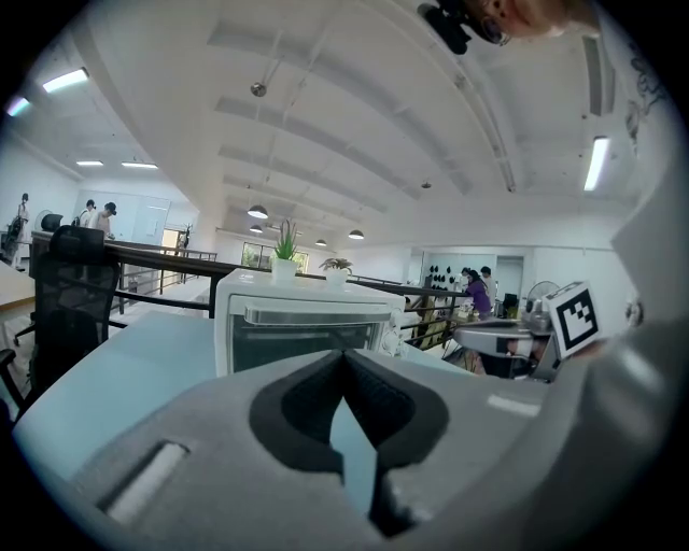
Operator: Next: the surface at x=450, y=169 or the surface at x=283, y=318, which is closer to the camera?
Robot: The surface at x=283, y=318.
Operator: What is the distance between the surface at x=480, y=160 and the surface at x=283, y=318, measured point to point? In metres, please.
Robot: Approx. 4.14 m.
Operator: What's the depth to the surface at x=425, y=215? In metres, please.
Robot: Approx. 4.54 m.
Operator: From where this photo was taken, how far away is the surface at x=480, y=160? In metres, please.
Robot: Approx. 2.27 m.
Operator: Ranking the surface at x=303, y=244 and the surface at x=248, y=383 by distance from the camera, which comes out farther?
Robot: The surface at x=303, y=244.
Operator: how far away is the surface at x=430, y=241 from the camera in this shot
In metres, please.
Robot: Approx. 4.54 m.
